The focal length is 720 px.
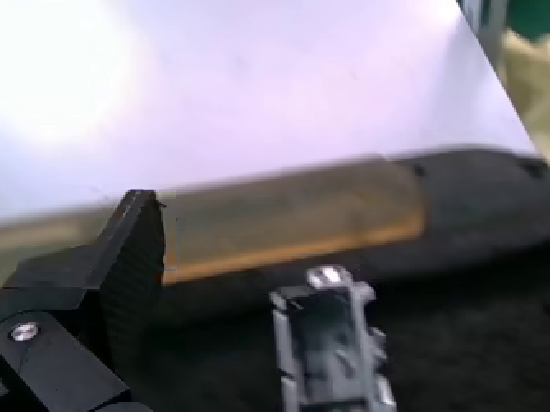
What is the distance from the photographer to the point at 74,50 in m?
0.42

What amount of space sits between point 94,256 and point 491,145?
27.3 centimetres

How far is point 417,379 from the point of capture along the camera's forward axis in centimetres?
25.8

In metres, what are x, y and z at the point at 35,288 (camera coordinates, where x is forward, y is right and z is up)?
(0.117, -0.037, -0.013)

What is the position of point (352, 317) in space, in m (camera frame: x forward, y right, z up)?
(0.260, 0.028, -0.040)

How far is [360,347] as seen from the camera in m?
0.25

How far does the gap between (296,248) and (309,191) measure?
0.106 feet

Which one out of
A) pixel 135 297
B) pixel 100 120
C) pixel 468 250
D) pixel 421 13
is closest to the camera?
pixel 135 297

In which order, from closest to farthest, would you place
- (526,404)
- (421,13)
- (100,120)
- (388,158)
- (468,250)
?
1. (526,404)
2. (468,250)
3. (388,158)
4. (100,120)
5. (421,13)

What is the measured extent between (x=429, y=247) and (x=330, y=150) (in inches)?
3.53

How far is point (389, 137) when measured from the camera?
1.187 ft

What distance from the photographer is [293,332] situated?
26.4 cm

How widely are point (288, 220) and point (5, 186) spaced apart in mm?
139

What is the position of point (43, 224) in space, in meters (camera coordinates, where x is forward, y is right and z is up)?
(0.316, -0.097, -0.007)

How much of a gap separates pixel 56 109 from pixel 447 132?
205 mm

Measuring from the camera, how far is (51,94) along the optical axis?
0.40 metres

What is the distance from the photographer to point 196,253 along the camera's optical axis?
0.30 metres

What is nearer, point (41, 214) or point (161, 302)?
point (161, 302)

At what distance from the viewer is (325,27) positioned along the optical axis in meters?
0.43

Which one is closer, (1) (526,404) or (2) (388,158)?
(1) (526,404)

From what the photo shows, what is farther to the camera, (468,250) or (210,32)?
(210,32)

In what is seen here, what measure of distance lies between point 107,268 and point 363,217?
192 mm

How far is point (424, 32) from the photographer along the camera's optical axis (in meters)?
0.42
